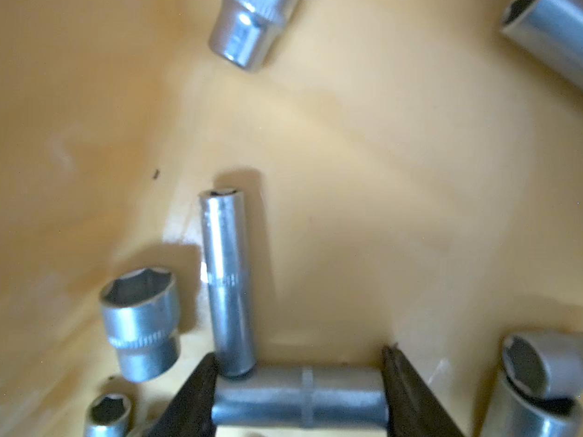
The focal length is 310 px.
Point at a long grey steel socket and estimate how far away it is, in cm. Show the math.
Pixel: (297, 395)
Opposite edges: (215, 396), (385, 397)
Size in the image = sqrt((385 - 215)^2 + (397 - 396)^2) = 170 px
Actual size ≈ 4.6 cm
Distance = focal length * actual size / size in the image = 310 * 4.6 / 170 = 8.4 cm
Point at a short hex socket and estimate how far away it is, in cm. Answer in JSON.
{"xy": [139, 298], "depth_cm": 8.5}
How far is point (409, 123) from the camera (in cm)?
8.2
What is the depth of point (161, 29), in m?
0.075
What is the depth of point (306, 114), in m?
0.081
